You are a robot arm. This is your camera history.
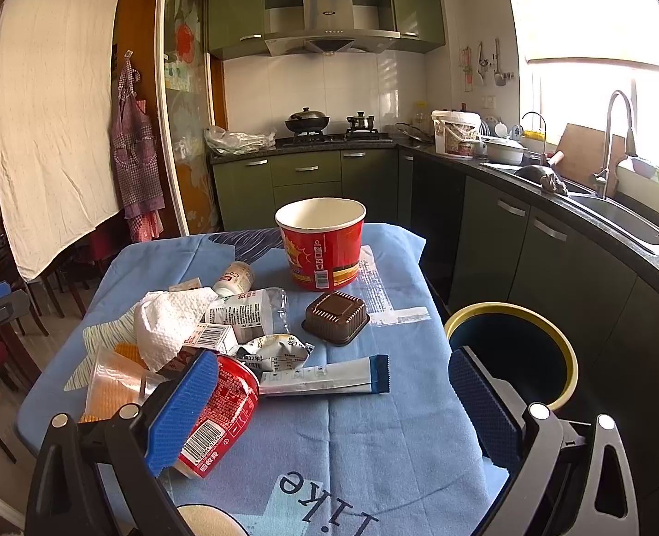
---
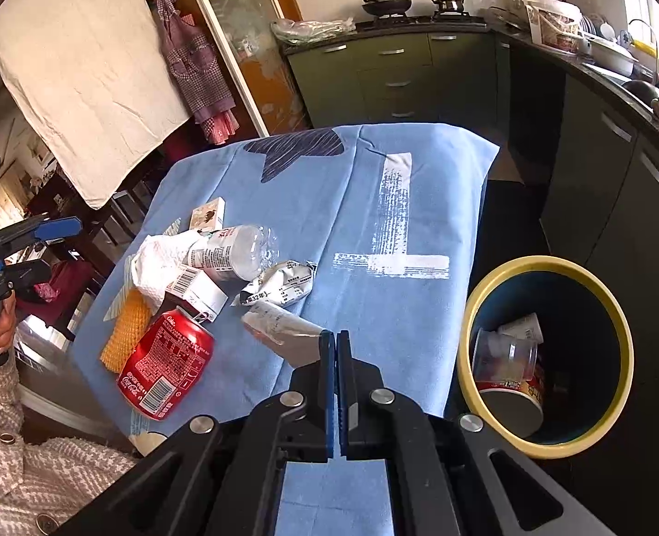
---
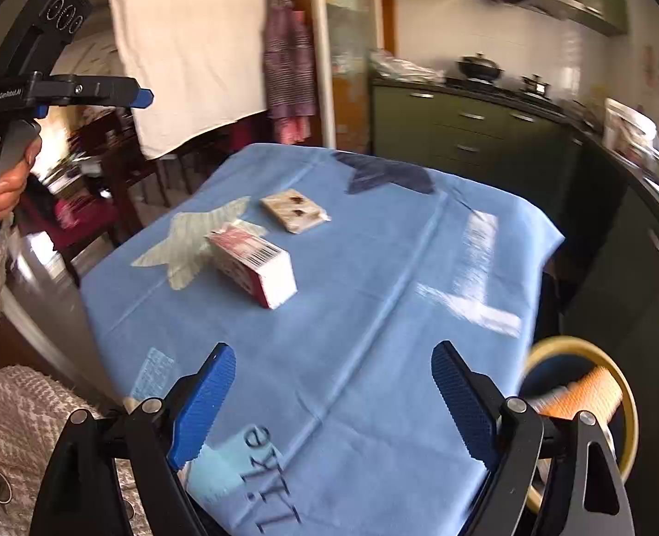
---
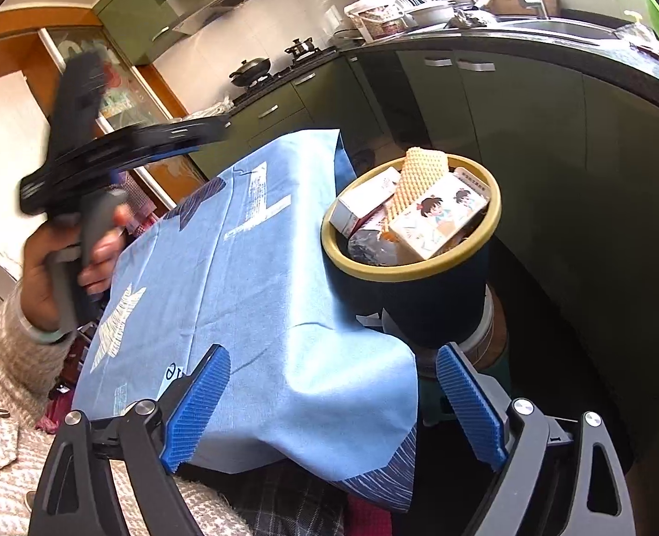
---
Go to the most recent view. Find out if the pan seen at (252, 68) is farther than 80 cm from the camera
Yes
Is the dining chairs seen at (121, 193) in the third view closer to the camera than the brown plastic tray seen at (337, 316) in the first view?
No
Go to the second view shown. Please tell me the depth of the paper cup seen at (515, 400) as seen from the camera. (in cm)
28.2 cm
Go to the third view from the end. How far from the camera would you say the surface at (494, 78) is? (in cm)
119.5 cm
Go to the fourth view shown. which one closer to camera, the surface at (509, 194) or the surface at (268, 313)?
The surface at (268, 313)
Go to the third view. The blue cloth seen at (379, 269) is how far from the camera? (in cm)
31.3 cm
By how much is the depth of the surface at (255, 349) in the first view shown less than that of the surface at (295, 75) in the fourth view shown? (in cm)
127.4 cm
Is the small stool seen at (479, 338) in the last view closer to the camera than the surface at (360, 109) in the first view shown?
Yes
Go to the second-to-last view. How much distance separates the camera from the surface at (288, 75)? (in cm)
117.7 cm
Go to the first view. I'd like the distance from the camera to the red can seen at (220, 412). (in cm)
19.1 cm
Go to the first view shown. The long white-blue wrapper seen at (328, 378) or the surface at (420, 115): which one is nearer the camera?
The long white-blue wrapper seen at (328, 378)
